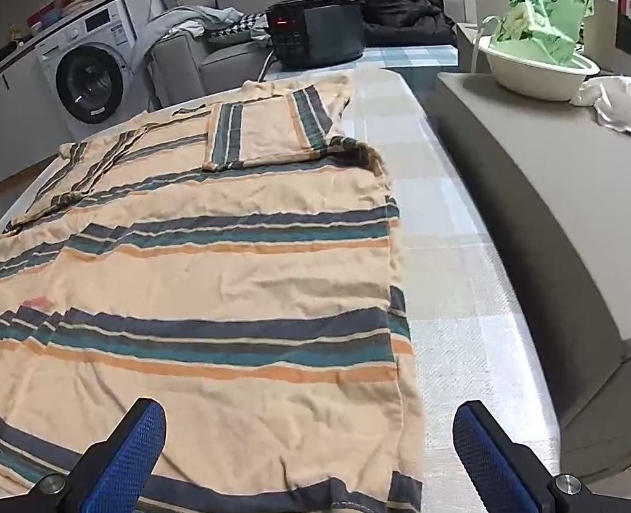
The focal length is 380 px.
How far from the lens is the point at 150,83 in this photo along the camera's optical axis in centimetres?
170.4

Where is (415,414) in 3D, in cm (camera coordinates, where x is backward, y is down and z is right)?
(-17.1, 7.7, 5.0)

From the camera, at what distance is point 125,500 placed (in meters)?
0.068

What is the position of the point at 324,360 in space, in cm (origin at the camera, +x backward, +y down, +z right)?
(-20.4, 5.7, 0.5)

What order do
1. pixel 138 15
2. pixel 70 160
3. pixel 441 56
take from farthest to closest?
pixel 138 15
pixel 441 56
pixel 70 160

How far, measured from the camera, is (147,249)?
0.310 meters

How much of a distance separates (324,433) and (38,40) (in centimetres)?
267.2

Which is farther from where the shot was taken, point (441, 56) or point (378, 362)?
point (441, 56)

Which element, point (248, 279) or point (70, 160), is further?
point (70, 160)

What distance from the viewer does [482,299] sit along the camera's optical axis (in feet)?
0.723

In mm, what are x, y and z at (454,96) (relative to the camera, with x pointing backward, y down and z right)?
(-352, -170, 144)

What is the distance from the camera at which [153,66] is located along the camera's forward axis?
5.224 ft

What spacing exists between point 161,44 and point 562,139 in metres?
1.780

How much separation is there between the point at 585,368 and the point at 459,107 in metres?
0.275

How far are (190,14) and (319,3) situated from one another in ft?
3.146

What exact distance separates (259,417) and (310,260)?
118 millimetres

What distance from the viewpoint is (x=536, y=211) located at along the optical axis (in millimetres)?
216

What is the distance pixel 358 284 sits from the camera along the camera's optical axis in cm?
24.0

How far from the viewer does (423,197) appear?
0.305 meters

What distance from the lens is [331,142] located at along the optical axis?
37.6cm

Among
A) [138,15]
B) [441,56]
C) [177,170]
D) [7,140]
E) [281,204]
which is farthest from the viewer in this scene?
[7,140]

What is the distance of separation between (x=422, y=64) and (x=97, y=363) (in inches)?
42.05

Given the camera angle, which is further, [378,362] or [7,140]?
[7,140]
